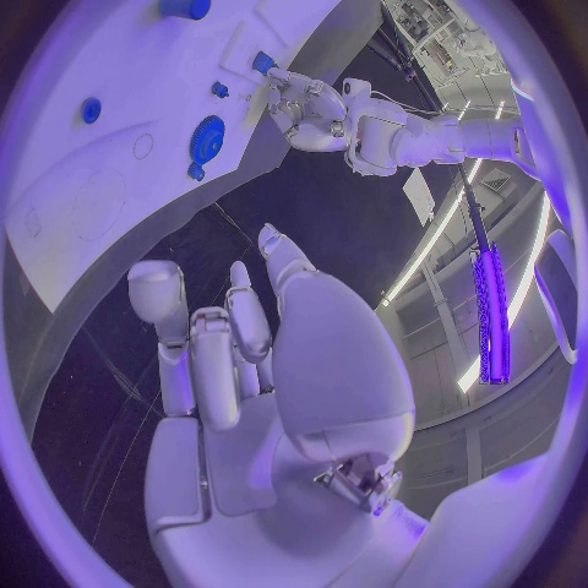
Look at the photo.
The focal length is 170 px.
Tell me if pixel (388, 281) is beyond 2200 millimeters from the camera.
Nope
Tell me if pixel (234, 115) is beyond 100 millimeters from the camera.
Yep
Tell me if pixel (428, 314) is beyond 1000 millimeters from the camera.
Yep
Tell me if pixel (429, 284) is beyond 800 millimeters from the camera.
Yep
Tell me if pixel (380, 205) is beyond 600 millimeters from the camera.
Yep
Tell me if pixel (331, 190) is beyond 530 millimeters from the camera.
Yep
